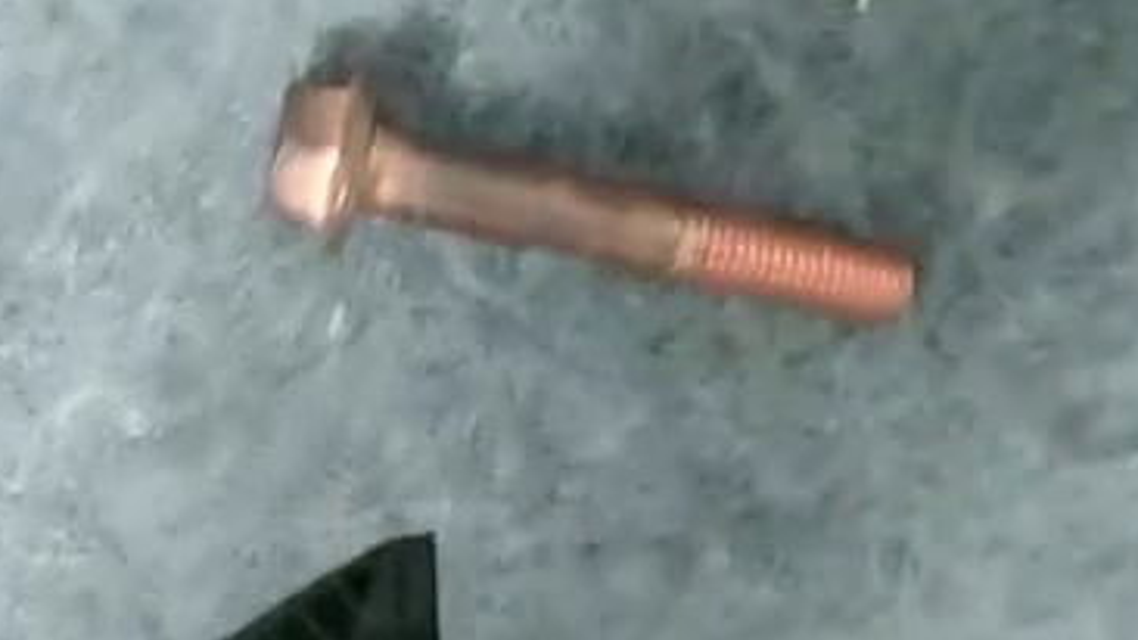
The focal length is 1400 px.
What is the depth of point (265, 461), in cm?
17.4
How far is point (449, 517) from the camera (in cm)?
17.8
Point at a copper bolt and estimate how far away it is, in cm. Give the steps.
Position in the image: (343, 166)
Edges: (279, 144), (783, 303)
Size in pixels = sqrt((783 - 279)**2 + (303 - 144)**2) = 528 px
Physical size ~ 6.1 cm
Depth = focal length * physical size / size in pixels = 1400 * 6.1 / 528 = 16.2 cm
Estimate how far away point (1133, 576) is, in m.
0.187
